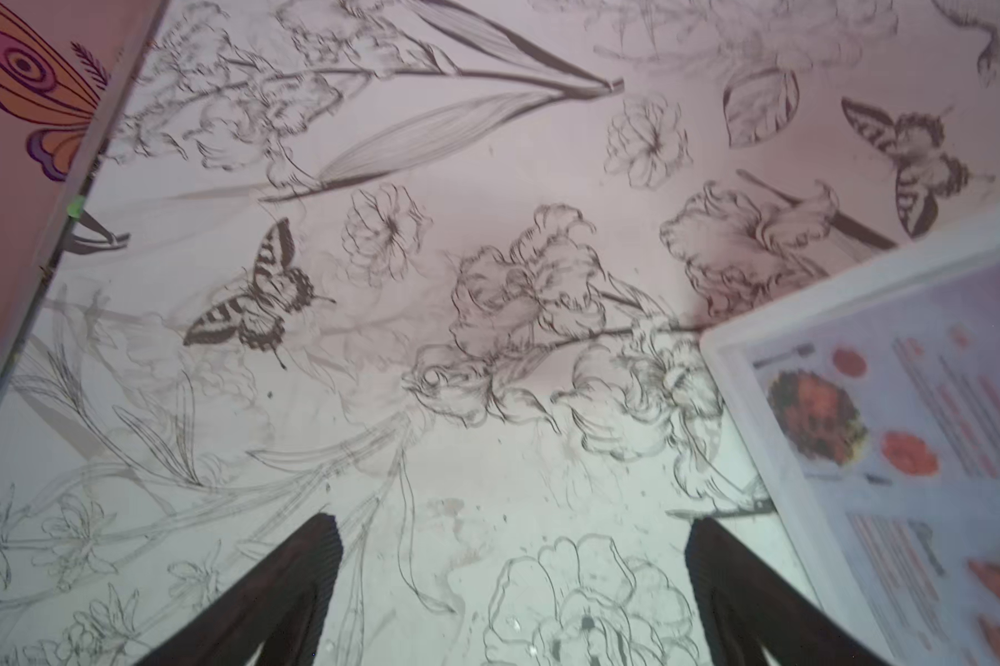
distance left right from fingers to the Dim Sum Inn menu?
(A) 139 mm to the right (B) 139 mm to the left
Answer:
A
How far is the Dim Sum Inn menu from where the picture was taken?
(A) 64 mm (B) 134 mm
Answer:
B
